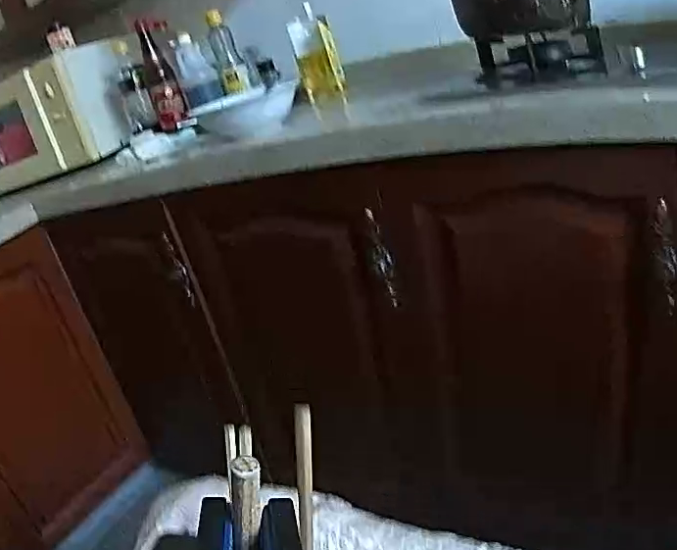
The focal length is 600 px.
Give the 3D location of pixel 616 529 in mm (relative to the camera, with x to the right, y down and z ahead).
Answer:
(484, 398, 874)

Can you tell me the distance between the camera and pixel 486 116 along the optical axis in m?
0.69

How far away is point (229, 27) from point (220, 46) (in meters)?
0.12

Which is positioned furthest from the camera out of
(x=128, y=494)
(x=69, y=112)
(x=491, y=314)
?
(x=128, y=494)

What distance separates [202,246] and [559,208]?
59.6 centimetres

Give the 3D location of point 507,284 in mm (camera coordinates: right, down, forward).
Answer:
(230, 8, 800)

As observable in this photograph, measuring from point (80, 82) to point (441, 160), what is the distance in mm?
944

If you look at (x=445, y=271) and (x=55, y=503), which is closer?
(x=445, y=271)

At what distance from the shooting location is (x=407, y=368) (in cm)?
94.6

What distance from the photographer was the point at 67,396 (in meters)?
1.26

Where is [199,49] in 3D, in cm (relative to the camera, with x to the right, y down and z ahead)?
(-28.9, -51.0, 126.0)

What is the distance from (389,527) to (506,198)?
0.46 m

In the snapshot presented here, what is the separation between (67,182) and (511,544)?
1178mm

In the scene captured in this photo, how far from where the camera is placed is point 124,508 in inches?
54.12

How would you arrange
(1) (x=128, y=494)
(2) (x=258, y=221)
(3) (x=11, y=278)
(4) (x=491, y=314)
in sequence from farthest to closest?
(1) (x=128, y=494) → (3) (x=11, y=278) → (2) (x=258, y=221) → (4) (x=491, y=314)

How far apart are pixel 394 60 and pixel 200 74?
1.381 feet

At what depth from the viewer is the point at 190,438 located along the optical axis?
4.403 ft

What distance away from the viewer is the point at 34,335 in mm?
1183

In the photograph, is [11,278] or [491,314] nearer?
[491,314]

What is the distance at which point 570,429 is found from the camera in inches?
33.29

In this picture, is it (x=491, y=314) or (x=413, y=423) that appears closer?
(x=491, y=314)

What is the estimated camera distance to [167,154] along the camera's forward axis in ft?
3.52

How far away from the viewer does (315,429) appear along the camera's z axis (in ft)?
3.65
